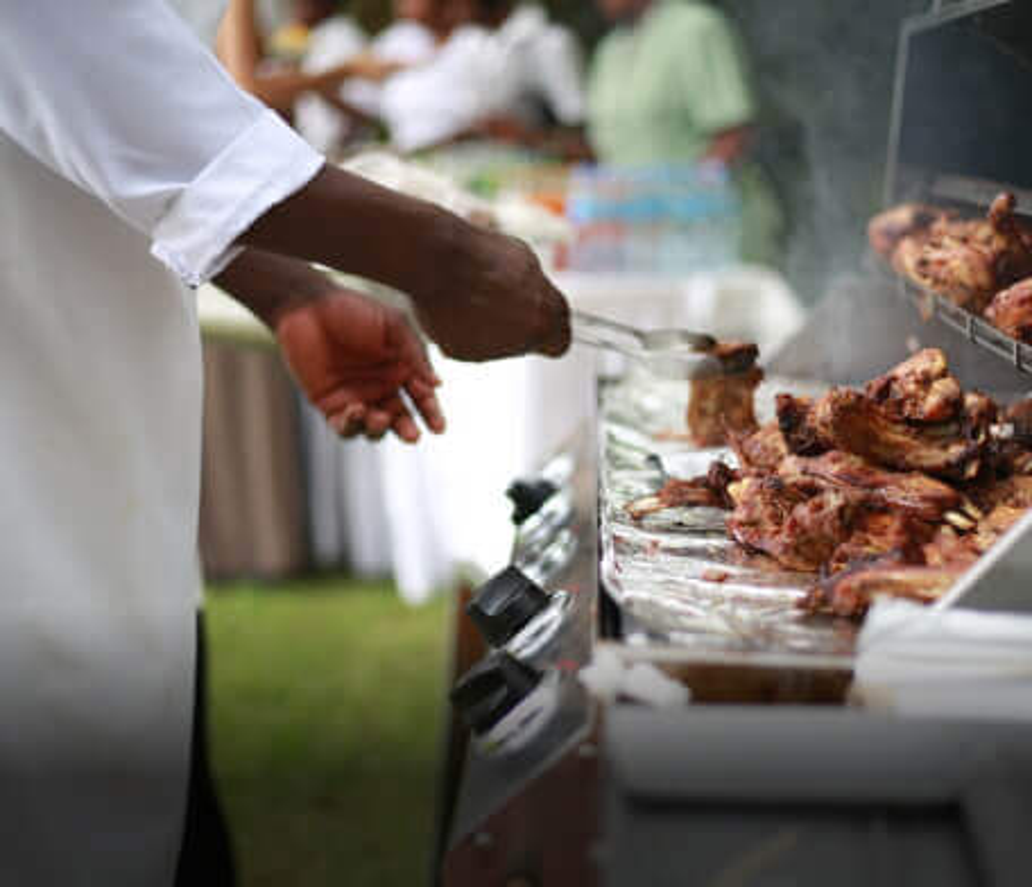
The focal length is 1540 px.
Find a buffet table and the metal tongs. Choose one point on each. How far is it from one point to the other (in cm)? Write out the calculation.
Buffet table: at (487, 431), depth ≈ 238.7 cm
Metal tongs: at (657, 347), depth ≈ 129.0 cm
Offset across the image ≈ 17.3 cm
Depth offset = 238.7 − 129.0 = 109.7 cm
Distance = √(offset across the image² + depth offset²) = √(17.3² + 109.7²) = 111.1 cm
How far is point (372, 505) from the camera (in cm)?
292.9
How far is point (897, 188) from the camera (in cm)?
143.8
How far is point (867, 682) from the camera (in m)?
0.86
